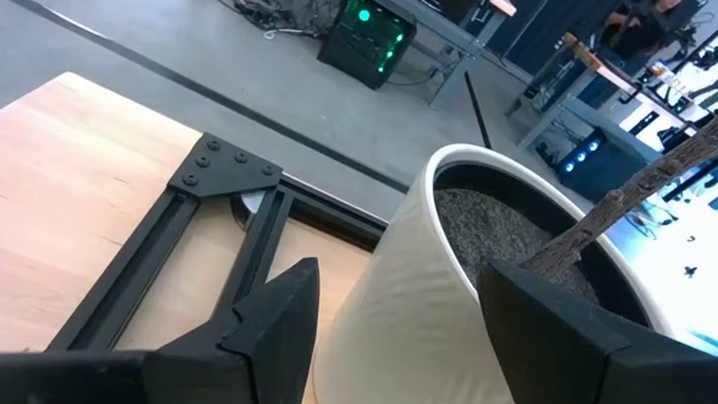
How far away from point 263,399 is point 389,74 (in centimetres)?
289.3

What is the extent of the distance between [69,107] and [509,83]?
510.0 centimetres

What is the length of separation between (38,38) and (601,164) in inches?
137.40

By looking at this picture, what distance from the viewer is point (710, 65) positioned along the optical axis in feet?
9.044

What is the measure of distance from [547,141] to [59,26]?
136.16 inches

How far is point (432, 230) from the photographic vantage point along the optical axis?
0.131 meters

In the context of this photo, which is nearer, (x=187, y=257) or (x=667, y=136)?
(x=187, y=257)

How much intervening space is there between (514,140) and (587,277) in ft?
11.465

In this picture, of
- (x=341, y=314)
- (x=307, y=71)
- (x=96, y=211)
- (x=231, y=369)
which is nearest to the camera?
(x=231, y=369)

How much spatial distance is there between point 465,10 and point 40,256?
2.841 meters

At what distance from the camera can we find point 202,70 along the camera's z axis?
6.366 ft

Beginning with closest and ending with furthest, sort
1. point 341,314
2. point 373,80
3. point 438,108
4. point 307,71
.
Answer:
point 341,314 → point 307,71 → point 373,80 → point 438,108

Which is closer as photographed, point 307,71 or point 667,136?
point 307,71

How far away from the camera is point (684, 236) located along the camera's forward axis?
140.01 inches

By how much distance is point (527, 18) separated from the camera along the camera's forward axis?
4206 mm

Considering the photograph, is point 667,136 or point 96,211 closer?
point 96,211

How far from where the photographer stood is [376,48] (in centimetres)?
264.3

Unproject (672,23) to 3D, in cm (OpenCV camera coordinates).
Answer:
(227.1, -129.0, 283.3)

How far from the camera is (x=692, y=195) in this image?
3556 millimetres

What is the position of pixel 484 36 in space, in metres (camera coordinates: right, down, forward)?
(0.862, -1.133, 2.697)

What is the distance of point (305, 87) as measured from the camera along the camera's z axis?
2.333 m

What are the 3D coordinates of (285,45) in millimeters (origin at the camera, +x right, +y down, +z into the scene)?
(-477, -1016, 2585)

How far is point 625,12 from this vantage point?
293.9cm
